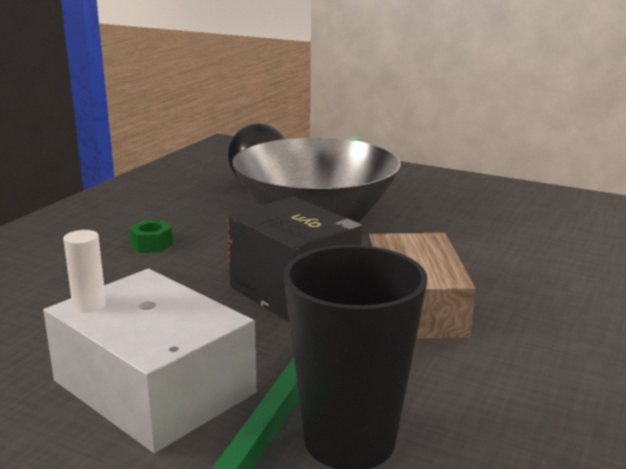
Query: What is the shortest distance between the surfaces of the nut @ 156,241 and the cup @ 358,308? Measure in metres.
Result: 0.263 meters
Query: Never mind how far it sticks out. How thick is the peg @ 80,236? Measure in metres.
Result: 0.019 meters
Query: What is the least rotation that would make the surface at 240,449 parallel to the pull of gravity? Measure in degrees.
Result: 90 deg
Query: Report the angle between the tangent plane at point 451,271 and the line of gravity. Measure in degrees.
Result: 90 deg
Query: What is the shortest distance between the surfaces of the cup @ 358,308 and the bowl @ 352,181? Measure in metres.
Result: 0.219 meters
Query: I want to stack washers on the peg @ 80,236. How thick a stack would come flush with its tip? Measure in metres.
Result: 0.045 meters
